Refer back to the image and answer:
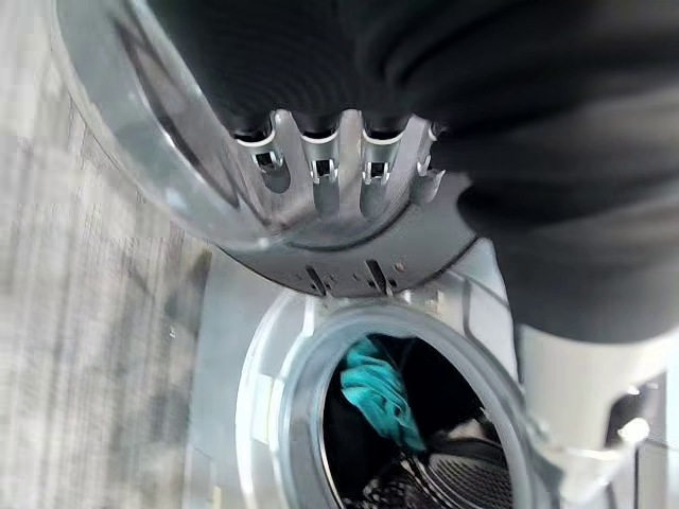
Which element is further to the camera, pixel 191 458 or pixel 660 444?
pixel 191 458

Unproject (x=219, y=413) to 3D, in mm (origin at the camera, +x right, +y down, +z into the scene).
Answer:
(-196, 214, 512)

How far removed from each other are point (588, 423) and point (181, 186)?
12.99 inches

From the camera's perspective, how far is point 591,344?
7.2 cm

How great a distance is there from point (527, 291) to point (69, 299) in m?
0.604

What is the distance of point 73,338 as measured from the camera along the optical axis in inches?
19.20

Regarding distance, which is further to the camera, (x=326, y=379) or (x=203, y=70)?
(x=326, y=379)

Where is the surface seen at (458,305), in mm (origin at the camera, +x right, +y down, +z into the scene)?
(112, 31, 330)

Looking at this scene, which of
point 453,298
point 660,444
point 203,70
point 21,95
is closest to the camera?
point 203,70

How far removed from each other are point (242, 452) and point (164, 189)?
14.59 inches

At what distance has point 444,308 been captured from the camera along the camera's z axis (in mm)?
339

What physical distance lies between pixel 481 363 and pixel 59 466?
0.593 m

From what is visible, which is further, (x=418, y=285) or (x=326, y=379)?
(x=326, y=379)

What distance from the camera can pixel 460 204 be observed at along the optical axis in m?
0.077

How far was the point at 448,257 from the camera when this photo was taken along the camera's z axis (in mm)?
281

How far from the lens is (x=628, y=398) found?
3.60 inches

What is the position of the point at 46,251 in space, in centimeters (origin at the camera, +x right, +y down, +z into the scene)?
(-42.0, -3.2, 46.4)

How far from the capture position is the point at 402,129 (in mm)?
131

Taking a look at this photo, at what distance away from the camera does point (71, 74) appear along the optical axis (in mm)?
289

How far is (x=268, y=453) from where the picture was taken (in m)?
0.464

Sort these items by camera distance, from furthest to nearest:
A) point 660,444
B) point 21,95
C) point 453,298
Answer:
point 21,95 > point 453,298 > point 660,444

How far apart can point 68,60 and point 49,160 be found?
0.846ft

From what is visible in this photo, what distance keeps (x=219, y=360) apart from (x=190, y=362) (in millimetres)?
105
